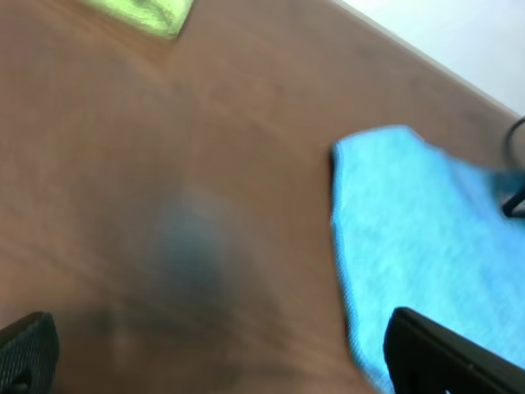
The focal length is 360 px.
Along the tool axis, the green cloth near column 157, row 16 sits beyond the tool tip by 27.5 cm.
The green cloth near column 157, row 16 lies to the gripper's left.
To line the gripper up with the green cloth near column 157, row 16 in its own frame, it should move 5.0 cm to the left and 7.9 cm up.
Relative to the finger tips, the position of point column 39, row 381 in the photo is lower.
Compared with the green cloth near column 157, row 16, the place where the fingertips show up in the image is lower.
